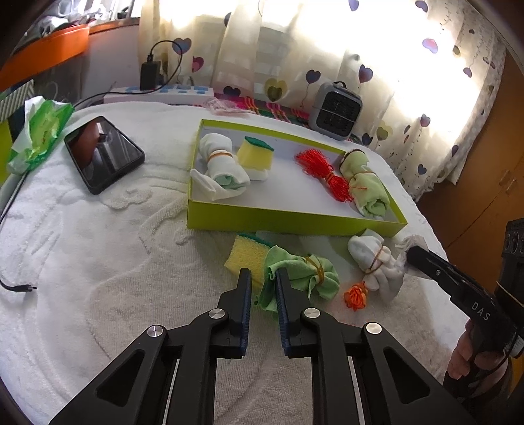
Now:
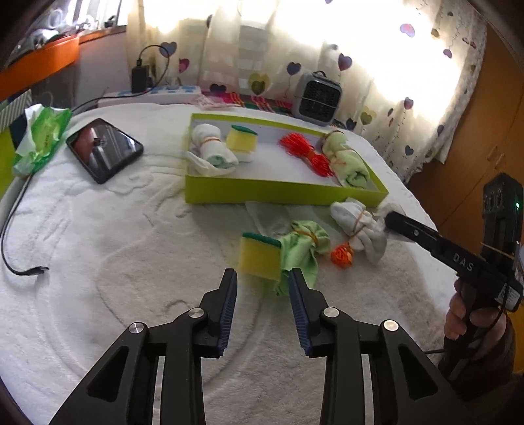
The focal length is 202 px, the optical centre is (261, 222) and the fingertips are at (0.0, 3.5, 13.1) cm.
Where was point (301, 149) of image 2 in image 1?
[319, 168]
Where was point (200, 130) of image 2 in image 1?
[209, 141]
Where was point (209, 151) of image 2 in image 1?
[218, 168]
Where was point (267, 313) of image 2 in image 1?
[272, 361]
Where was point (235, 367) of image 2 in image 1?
[234, 414]
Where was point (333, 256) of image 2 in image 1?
[347, 298]
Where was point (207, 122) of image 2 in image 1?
[217, 131]
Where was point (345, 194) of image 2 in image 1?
[364, 225]
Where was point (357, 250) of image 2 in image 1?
[371, 289]
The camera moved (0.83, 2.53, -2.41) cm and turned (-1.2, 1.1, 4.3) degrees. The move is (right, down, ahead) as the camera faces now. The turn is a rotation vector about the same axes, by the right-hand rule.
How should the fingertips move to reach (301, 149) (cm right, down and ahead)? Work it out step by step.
Match in image 1: (319, 168)
Lens distortion: too large to triangulate
Depth ~ 28.2 cm
Right of the camera ~ 6.0 cm
Down from the camera ~ -10.9 cm
Offset = (right, down, depth) - fingertips = (6.0, -10.9, 28.2) - (0.0, 3.5, 13.1) = (6.0, -14.4, 15.1) cm
Would the fingertips close on that exact spot? no
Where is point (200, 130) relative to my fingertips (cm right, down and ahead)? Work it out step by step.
Match in image 1: (209, 141)
Lens distortion: too large to triangulate
Depth ~ 21.8 cm
Right of the camera ~ -7.4 cm
Down from the camera ~ -11.0 cm
Offset = (right, down, depth) - fingertips = (-7.4, -11.0, 21.8) - (0.0, 3.5, 13.1) = (-7.4, -14.5, 8.7) cm
Would the fingertips close on that exact spot? no
